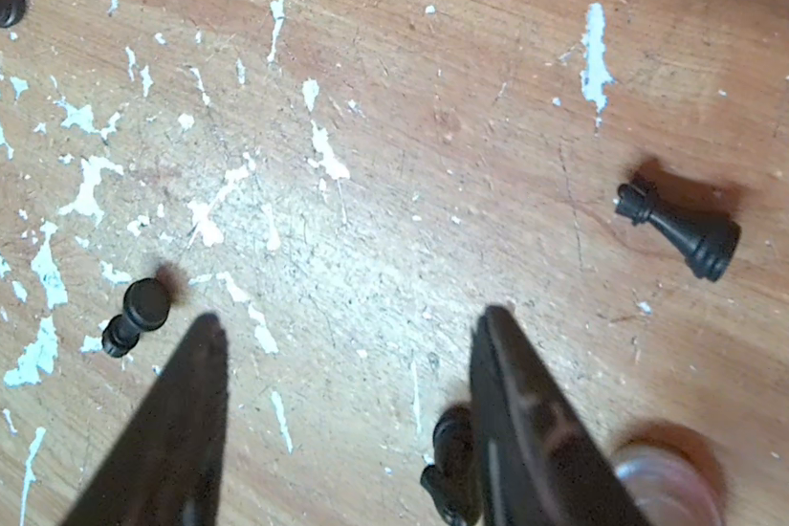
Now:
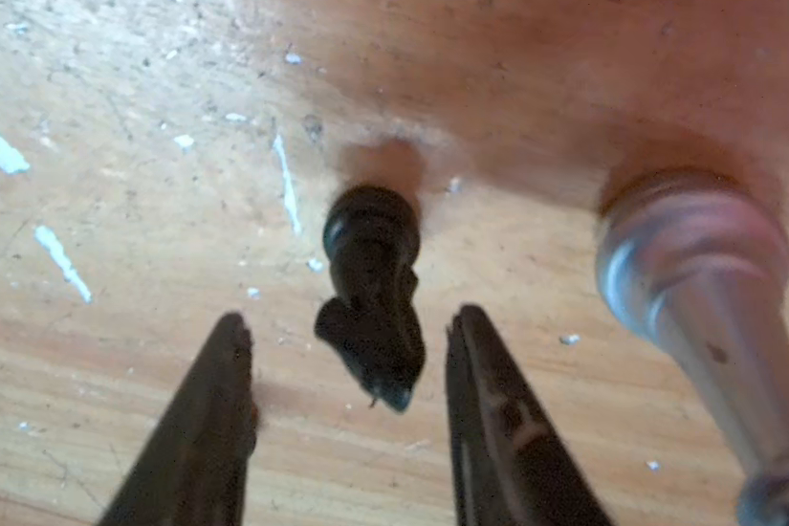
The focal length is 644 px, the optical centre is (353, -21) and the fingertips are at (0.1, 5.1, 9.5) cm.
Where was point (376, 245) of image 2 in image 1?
[462, 443]
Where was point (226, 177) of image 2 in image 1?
[382, 382]
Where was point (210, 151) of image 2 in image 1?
[376, 363]
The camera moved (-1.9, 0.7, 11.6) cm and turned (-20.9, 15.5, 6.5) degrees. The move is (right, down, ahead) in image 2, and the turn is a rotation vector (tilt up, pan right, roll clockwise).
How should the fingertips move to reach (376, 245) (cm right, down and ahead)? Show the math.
Same point in image 1: (462, 443)
Lens distortion: small, but non-square pixels can throw off triangulation
Estimated depth ≈ 11.0 cm
Right of the camera ≈ 0.4 cm
Down from the camera ≈ 4.3 cm
Offset = (right, down, depth) − fingertips = (0.4, 4.3, 11.0) − (0.1, 5.1, 9.5) = (0.3, -0.8, 1.5) cm
Would closing now pinch that exact spot? no
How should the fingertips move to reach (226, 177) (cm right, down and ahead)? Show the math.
Same point in image 1: (382, 382)
Lens distortion: small, but non-square pixels can throw off triangulation
Estimated depth ≈ 12.0 cm
Right of the camera ≈ -2.4 cm
Down from the camera ≈ 3.4 cm
Offset = (right, down, depth) − fingertips = (-2.4, 3.4, 12.0) − (0.1, 5.1, 9.5) = (-2.5, -1.7, 2.5) cm
Would closing now pinch that exact spot? no
